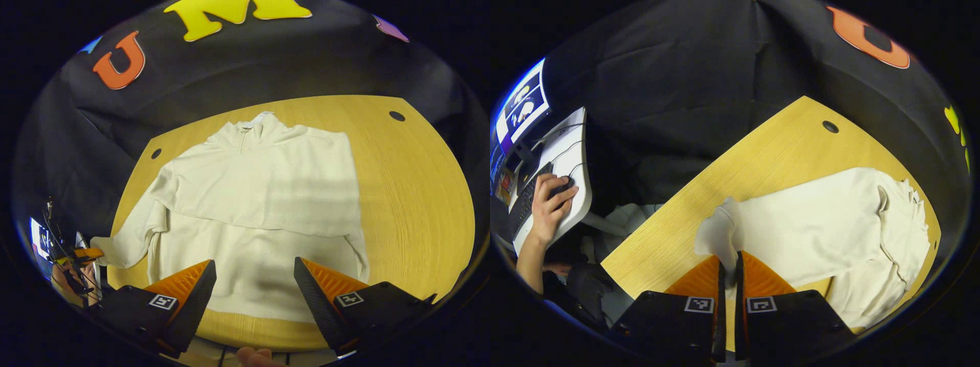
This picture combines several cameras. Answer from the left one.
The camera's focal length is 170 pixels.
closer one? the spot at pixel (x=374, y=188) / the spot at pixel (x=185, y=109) The spot at pixel (x=374, y=188).
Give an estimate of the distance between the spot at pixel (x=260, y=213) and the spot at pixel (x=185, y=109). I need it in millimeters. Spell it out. Five hundred fifty-six millimetres.
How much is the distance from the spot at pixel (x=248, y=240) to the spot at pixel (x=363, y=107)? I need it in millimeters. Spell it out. Five hundred fifty-seven millimetres.
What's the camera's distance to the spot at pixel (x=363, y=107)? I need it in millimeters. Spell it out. Three hundred seventy millimetres.
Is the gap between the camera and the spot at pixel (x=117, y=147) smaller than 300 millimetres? No.
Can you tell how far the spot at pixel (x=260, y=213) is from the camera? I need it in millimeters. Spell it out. Two hundred seventy-two millimetres.
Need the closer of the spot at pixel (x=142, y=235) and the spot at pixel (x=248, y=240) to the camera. The spot at pixel (x=248, y=240).
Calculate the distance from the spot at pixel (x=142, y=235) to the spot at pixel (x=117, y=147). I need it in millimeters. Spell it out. Six hundred eighty-four millimetres.
